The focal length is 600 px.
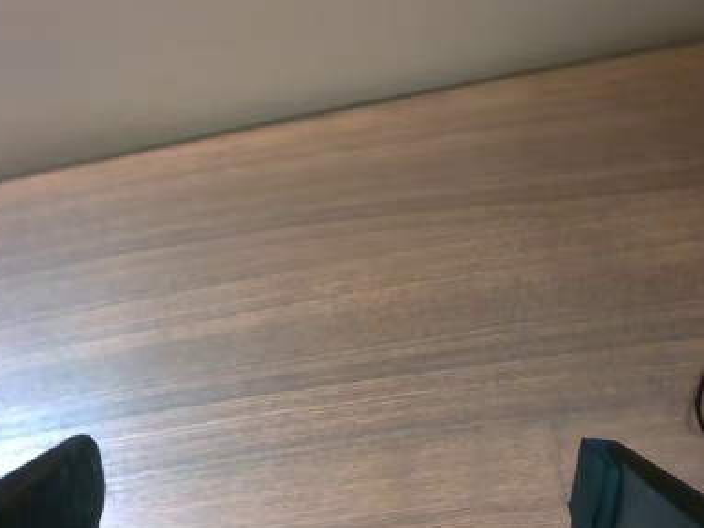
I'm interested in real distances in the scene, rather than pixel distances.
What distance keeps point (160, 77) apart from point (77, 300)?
7.61 inches

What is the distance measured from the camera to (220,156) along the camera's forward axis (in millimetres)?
519

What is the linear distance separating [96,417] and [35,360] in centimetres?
7.3

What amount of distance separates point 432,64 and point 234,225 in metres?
0.216

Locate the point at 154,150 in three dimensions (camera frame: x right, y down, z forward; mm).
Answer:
(-177, -102, 528)

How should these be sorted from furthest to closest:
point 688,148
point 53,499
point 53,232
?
point 53,232, point 688,148, point 53,499

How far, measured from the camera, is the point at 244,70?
47.3 cm

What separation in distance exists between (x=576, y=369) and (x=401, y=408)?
0.129 metres

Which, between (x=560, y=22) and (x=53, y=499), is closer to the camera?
(x=53, y=499)

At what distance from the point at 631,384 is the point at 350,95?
32.3 cm

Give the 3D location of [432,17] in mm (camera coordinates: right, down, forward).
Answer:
(62, -190, 452)

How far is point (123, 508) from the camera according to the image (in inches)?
16.69

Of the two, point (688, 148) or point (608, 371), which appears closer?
point (608, 371)

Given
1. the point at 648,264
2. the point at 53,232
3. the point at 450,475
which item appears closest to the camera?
the point at 450,475

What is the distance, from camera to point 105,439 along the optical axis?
0.442 metres

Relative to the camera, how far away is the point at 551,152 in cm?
48.9

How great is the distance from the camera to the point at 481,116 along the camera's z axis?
507 millimetres

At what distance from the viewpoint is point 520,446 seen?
1.353 feet

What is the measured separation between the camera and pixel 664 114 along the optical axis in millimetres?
491

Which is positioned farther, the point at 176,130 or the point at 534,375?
the point at 176,130

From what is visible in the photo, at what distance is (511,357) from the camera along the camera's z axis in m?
0.434

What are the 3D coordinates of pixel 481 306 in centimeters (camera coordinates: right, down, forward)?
(9.8, 3.2, 45.0)

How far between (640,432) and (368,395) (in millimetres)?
189
